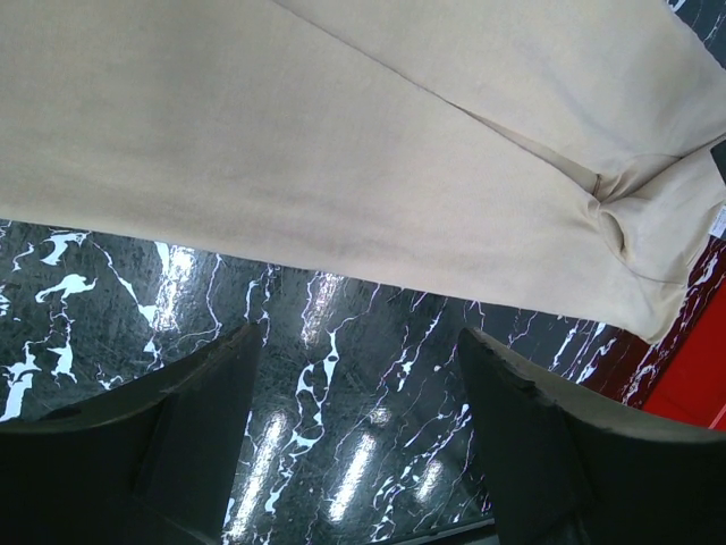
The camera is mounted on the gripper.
How much distance separates the camera from the glossy table at (355,463)?
Answer:
13.6 inches
Is the spot at (404,478) at a shallower depth than the spot at (599,167)?
Answer:
no
what depth is the spot at (157,68) at
Answer:
6.7 inches
